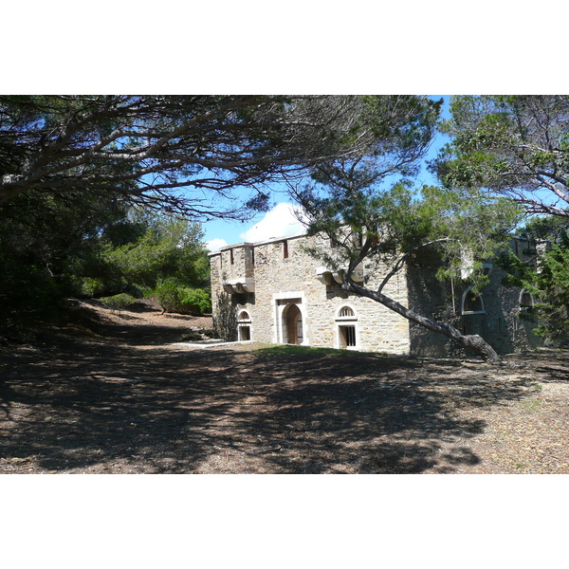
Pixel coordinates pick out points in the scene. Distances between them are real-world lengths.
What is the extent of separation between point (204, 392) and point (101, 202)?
13.8ft

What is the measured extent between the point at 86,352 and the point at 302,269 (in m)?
6.01

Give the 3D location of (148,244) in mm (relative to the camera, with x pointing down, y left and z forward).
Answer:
(-1350, 4559, 14688)

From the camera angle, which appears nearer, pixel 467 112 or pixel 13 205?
pixel 13 205

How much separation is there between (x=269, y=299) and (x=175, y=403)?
8.07 meters

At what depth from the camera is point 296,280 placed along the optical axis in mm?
12750

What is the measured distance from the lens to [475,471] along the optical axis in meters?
3.57

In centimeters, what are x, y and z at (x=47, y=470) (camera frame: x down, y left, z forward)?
(146, 186, 344)

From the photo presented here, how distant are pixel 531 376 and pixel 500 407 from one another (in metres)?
2.27

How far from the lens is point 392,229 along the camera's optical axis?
7984 millimetres

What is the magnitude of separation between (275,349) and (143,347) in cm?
364

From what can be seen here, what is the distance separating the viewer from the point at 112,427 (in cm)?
457

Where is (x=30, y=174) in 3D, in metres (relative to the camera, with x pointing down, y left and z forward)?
(-1.26, 2.89, 4.99)

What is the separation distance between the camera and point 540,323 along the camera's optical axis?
8297mm

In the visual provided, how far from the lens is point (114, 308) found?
72.9 ft

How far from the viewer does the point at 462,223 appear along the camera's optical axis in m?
7.30

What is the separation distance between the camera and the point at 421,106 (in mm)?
7039

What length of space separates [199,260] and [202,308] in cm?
623

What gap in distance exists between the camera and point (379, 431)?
4.49 m

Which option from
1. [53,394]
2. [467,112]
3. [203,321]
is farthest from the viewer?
[203,321]

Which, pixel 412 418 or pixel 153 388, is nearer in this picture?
pixel 412 418

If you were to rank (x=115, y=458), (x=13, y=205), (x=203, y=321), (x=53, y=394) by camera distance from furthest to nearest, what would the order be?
(x=203, y=321)
(x=13, y=205)
(x=53, y=394)
(x=115, y=458)
